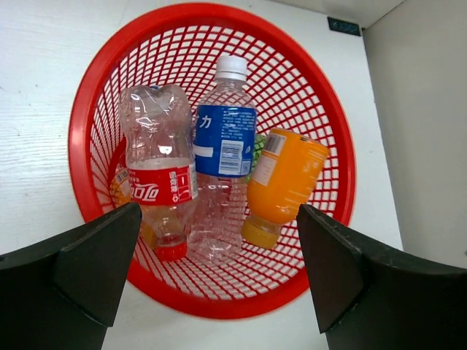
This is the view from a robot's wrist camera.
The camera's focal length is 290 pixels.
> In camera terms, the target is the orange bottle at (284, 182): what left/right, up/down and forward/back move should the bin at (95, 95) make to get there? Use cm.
Right by 14.5 cm, then down by 6.1 cm, then forward by 7.8 cm
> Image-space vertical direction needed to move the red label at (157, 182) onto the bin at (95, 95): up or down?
Up
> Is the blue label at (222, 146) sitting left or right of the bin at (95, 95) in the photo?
Right
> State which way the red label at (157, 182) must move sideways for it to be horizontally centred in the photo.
Right
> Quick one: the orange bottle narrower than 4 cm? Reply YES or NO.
NO
